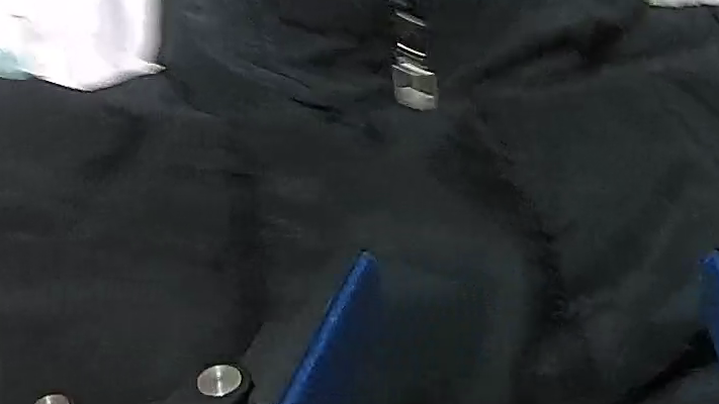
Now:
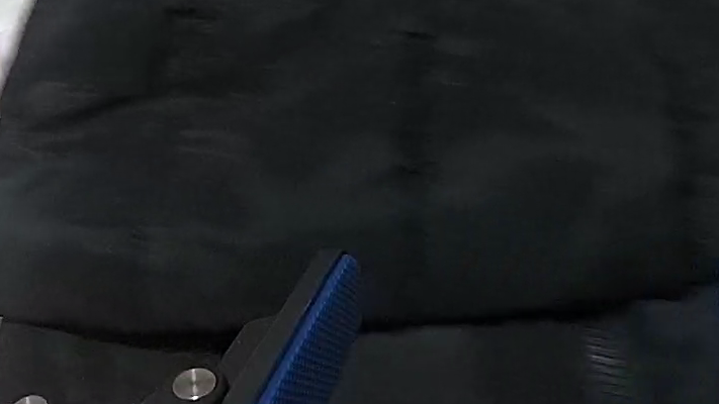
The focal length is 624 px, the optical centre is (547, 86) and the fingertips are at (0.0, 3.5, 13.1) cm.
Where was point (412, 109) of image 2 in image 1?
[324, 249]
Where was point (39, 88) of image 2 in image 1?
out of view
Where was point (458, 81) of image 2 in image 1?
[368, 216]
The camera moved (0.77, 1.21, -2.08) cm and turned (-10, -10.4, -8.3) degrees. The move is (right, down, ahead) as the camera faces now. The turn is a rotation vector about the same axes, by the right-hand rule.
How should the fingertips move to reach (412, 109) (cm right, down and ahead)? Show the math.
Same point in image 1: (324, 249)
Lens distortion: too large to triangulate
Depth by eye ≈ 21.0 cm
Right of the camera = (x - centre x) · depth / focal length = (412 - 547) · 21.0 / 624 = -4.5 cm
Down from the camera = (y - centre y) · depth / focal length = (109 - 86) · 21.0 / 624 = 0.8 cm
Offset = (right, down, depth) - fingertips = (-4.5, 0.8, 21.0) - (0.0, 3.5, 13.1) = (-4.5, -2.7, 7.9) cm
Between the fingers? no
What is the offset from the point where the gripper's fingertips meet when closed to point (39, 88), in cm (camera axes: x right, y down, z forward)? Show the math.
Same point in image 1: out of view, so can't triangulate
Depth by eye ≈ 18.1 cm
Right of the camera ≈ -19.6 cm
Down from the camera ≈ 0.1 cm
Offset = (right, down, depth) - fingertips = (-19.6, 0.1, 18.1) - (0.0, 3.5, 13.1) = (-19.6, -3.4, 5.0) cm
Between the fingers? no
